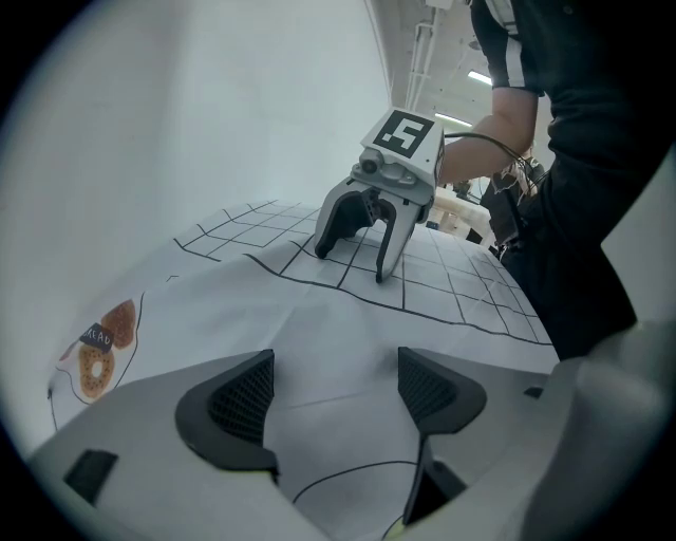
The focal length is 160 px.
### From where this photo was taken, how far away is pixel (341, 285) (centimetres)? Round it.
17

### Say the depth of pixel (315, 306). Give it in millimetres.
148

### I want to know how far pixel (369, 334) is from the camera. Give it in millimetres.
129

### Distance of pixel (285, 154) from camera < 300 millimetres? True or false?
False

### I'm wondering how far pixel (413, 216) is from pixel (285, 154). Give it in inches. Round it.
18

